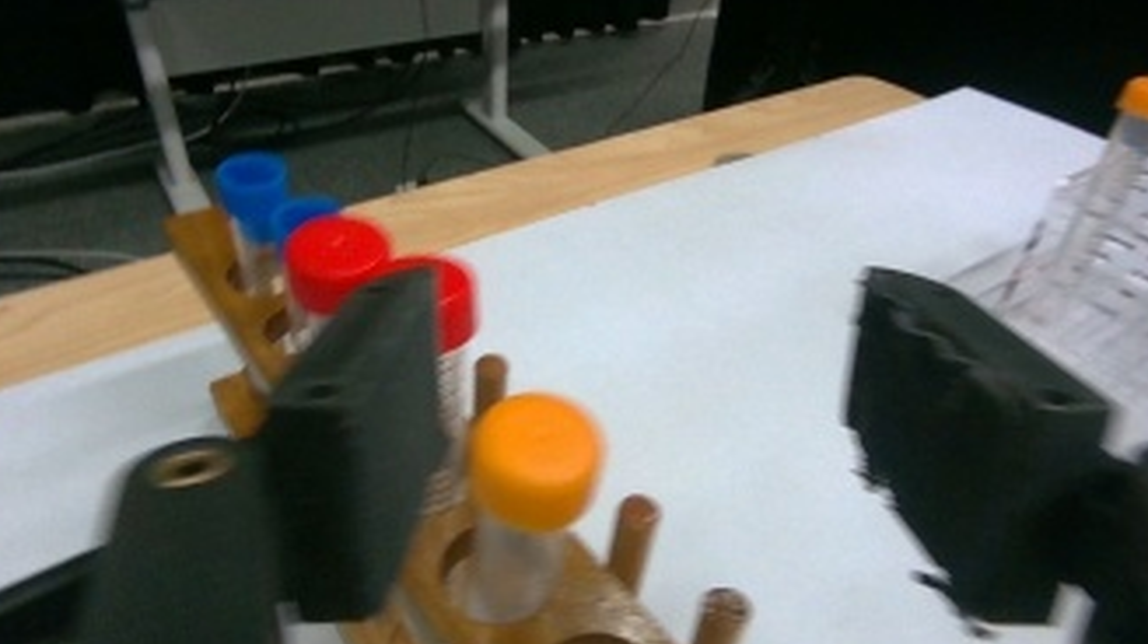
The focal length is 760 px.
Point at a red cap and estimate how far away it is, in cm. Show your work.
Position in the image: (337, 250)
Edge pixels: (294, 293), (366, 221)
Size in pixels = sqrt((366 - 294)^2 + (293 - 221)^2) = 102 px
Real size: about 2.1 cm
Depth = focal length * real size / size in pixels = 760 * 2.1 / 102 = 15.6 cm
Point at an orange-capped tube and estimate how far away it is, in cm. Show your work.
Position in the image: (533, 439)
Edge pixels: (476, 506), (581, 509)
Size in pixels = sqrt((581 - 476)^2 + (509 - 506)^2) = 105 px
Real size: about 1.7 cm
Depth = focal length * real size / size in pixels = 760 * 1.7 / 105 = 12.3 cm
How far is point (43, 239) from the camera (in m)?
1.444
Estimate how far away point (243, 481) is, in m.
0.066
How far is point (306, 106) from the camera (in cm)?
197.6
